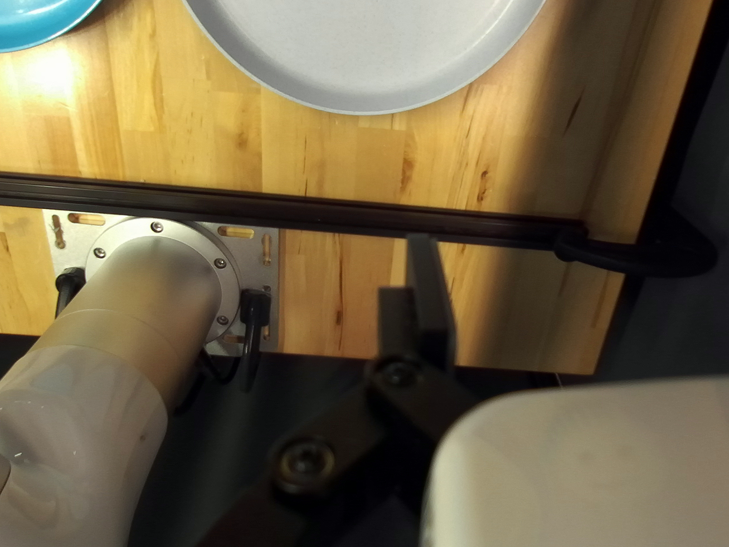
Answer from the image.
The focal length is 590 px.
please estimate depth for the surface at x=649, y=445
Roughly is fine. 0.07 metres
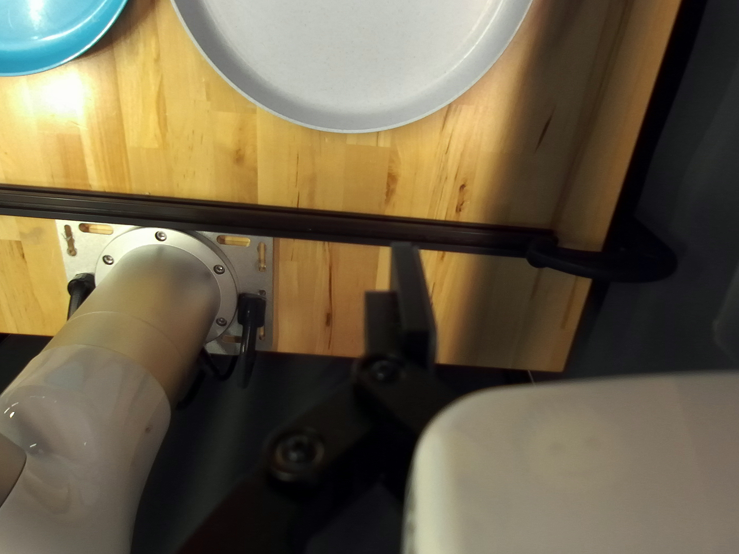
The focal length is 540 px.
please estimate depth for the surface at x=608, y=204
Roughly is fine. 0.45 metres
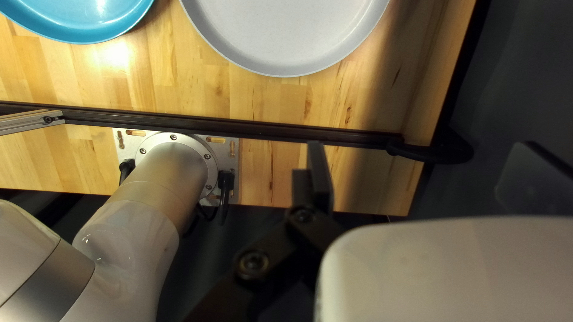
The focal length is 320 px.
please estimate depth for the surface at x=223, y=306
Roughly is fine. 0.08 metres
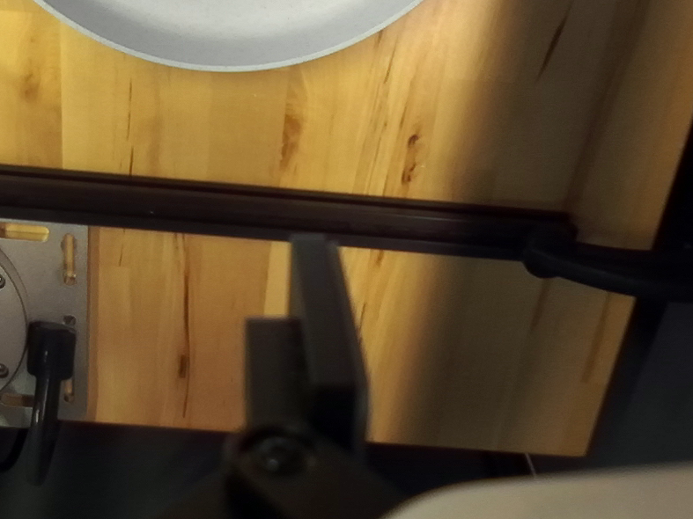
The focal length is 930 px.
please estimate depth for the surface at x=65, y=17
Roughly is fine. 0.39 metres
